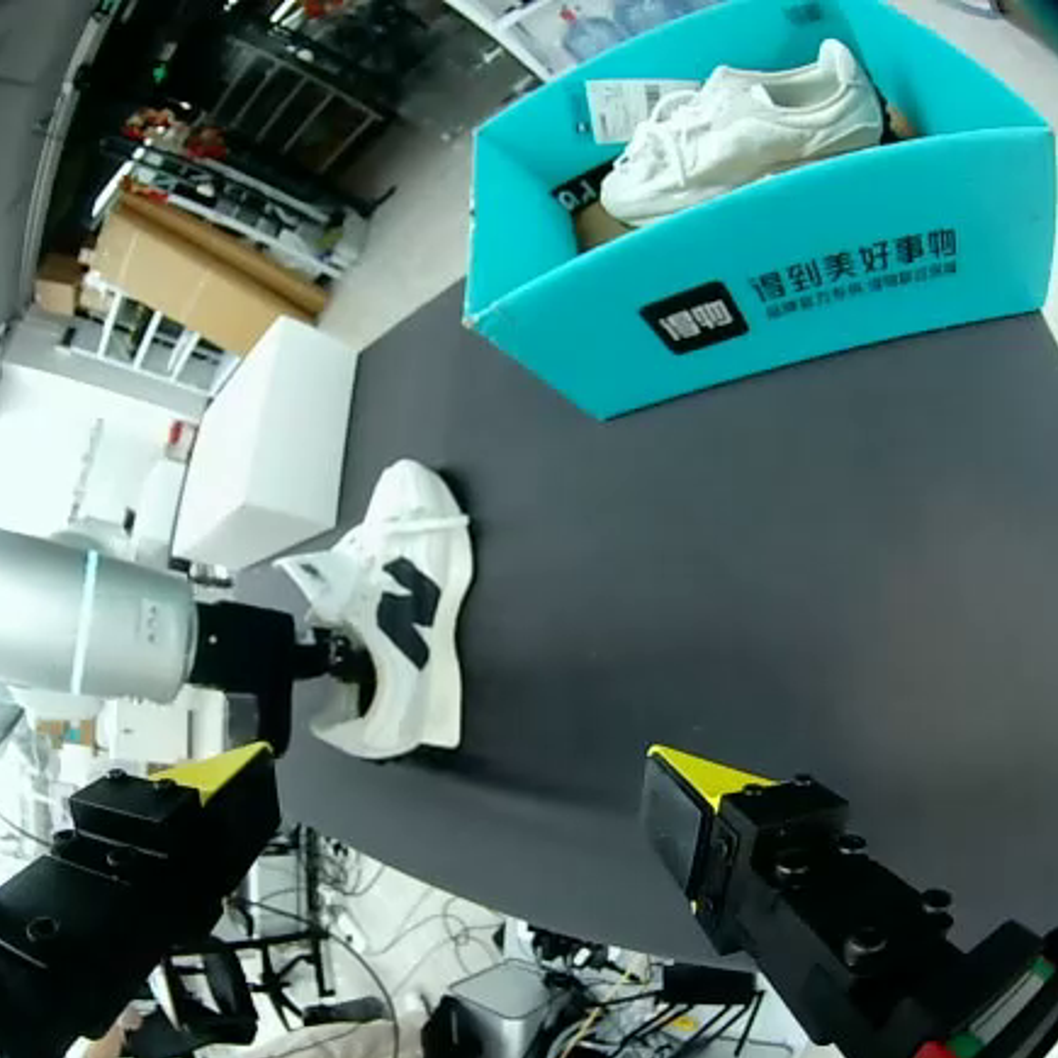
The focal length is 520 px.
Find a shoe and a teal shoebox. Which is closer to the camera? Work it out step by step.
Shoe: at (392, 584), depth: about 44.2 cm
Teal shoebox: at (769, 290), depth: about 22.4 cm
Comparison: 22.4 < 44.2
Closer: teal shoebox
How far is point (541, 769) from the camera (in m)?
0.379
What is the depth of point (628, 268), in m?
0.233
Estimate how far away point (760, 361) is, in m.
0.289
